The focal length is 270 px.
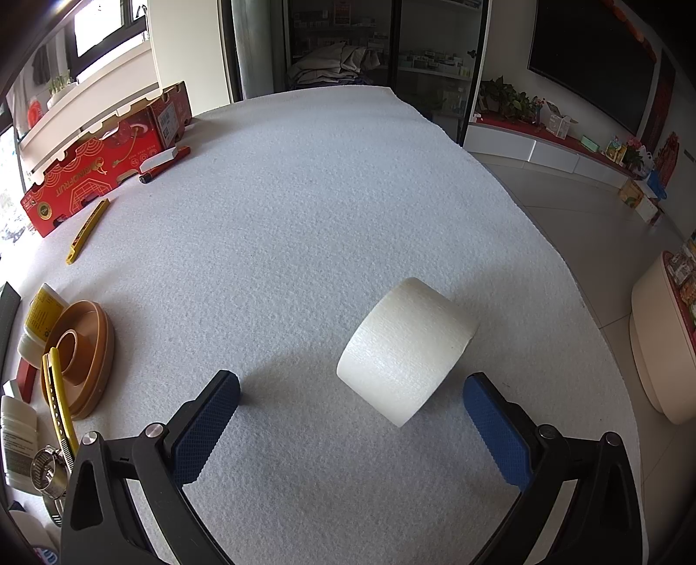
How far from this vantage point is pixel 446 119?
1.159 meters

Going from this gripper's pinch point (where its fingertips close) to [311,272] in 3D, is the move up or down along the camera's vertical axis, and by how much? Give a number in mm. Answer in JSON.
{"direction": "up", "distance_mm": 50}

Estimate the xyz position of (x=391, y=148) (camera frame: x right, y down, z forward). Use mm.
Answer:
(41, -153, 243)

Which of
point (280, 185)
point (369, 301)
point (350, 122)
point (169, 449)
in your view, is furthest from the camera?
point (350, 122)

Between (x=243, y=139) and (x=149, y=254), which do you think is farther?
(x=243, y=139)

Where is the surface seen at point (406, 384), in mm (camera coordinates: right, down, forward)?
(16, 26, 74)

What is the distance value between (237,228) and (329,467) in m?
0.158

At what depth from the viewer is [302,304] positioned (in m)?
0.137

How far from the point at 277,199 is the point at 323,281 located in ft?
0.291

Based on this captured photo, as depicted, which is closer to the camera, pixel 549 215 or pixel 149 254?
pixel 149 254

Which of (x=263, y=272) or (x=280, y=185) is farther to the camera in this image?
(x=280, y=185)

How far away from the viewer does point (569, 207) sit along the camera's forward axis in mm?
1162

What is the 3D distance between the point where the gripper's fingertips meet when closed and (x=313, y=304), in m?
0.039

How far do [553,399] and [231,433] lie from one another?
0.159 meters

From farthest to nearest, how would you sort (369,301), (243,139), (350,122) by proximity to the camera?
(350,122) > (243,139) > (369,301)

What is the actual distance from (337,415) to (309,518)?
4.8 cm

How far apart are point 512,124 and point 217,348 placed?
1.839 metres

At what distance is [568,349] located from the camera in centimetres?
12.0

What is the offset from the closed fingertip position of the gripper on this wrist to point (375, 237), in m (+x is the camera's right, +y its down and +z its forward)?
(0.014, -0.074, 0.036)

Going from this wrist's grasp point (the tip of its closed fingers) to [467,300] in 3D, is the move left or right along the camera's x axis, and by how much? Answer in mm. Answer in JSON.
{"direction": "right", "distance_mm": 64}

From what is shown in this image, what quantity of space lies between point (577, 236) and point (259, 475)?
158.9cm

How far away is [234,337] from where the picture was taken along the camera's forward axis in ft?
0.411

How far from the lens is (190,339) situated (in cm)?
12.3

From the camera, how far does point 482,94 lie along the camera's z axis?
42.90 inches

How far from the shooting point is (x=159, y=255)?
6.22 inches

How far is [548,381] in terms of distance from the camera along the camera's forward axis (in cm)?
11.0

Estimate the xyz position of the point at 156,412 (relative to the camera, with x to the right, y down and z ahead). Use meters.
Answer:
(-0.097, 0.058, 0.099)
